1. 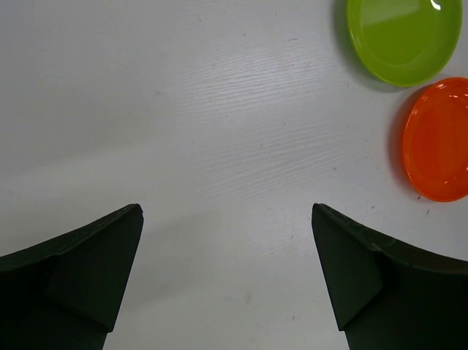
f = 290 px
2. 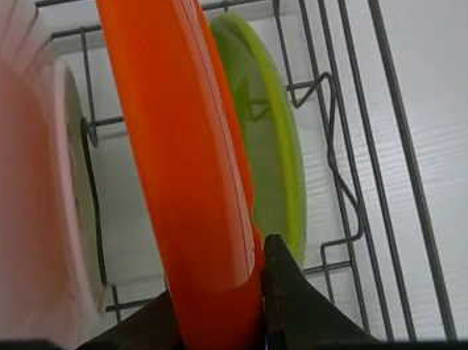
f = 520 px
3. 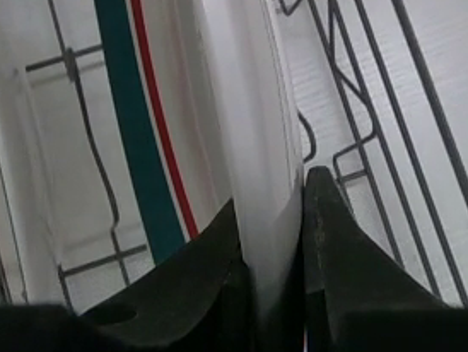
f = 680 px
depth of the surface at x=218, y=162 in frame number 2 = 8.0 centimetres
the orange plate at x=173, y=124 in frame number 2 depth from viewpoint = 7.7 centimetres
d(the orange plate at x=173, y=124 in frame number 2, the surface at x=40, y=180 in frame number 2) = 10.5 centimetres
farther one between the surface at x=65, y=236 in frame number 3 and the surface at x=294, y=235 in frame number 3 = The surface at x=65, y=236 in frame number 3
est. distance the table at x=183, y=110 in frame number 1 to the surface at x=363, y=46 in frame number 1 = 20.5 centimetres
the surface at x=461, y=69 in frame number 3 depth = 38.4 centimetres
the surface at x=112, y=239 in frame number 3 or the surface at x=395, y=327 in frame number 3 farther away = The surface at x=112, y=239 in frame number 3
